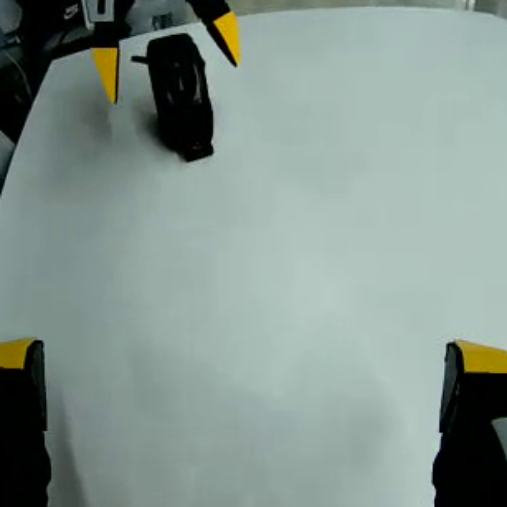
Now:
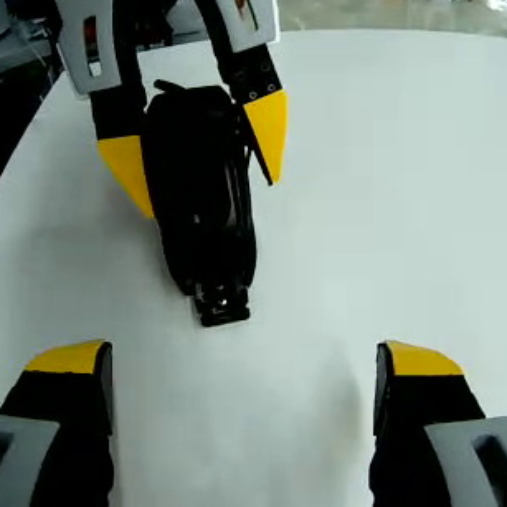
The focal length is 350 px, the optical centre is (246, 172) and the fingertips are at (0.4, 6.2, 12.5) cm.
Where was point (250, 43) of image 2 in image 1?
out of view
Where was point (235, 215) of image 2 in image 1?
[199, 96]
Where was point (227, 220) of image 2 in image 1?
[193, 98]
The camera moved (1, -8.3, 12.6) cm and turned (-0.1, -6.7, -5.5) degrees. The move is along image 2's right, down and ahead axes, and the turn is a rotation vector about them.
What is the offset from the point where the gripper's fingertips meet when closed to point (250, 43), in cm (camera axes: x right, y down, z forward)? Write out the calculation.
Same point in image 1: out of view, so can't triangulate
Depth by eye ~ 14.3 cm
Right of the camera ~ 0.2 cm
Down from the camera ~ -5.5 cm
From the fingertips = (right, down, depth) - fingertips = (0.2, -5.5, 14.3) - (0.4, 6.2, 12.5) = (-0.2, -11.7, 1.8) cm
Would closing now pinch that exact spot? no
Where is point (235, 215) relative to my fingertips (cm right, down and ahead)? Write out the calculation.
Same point in image 1: (199, 96)
Lens distortion: small
Without the rotation = (199, 96) rotated by (0.1, 6.7, 5.5) degrees = (248, 94)
Shift in y = 94 - 215 = -121 px
Pixels from centre = 94 - 172 = -78 px
Depth = (focal length * move down - pixels from centre * move ahead) / shift = (350 * (-8.3) - (-78) * 12.6) / (-121) = (-2905 - (-982.8)) / (-121) = -1922.2 / (-121) = 15.9 cm
Right of the camera = (x - centre x) * depth / focal length = (235 - 246) * 15.9 / 350 = -0.5 cm
Down from the camera = (y - centre y) * depth / focal length = (215 - 172) * 15.9 / 350 = 2.0 cm
From the fingertips = (right, down, depth) - fingertips = (-0.5, 2.0, 15.9) - (0.4, 6.2, 12.5) = (-0.9, -4.2, 3.4) cm
Would closing now pinch that exact spot? no
